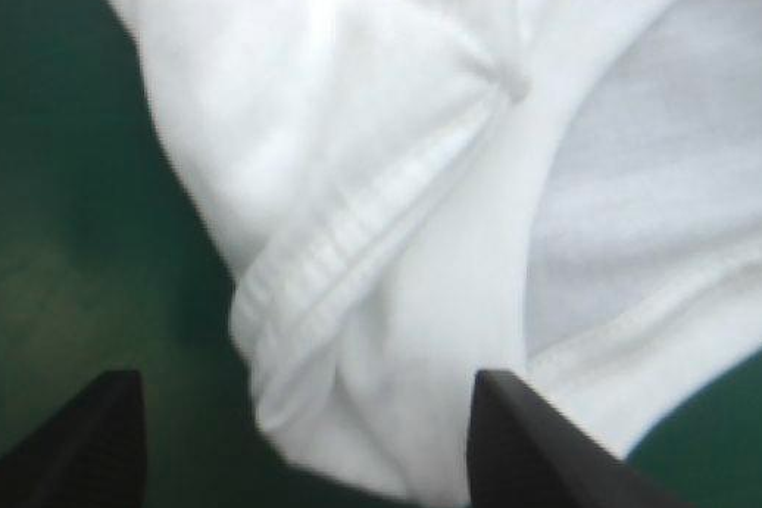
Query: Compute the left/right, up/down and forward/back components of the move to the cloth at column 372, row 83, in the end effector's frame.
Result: right by 10 mm, then up by 52 mm, then forward by 19 mm
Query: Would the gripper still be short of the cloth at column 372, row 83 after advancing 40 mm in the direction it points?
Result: nope
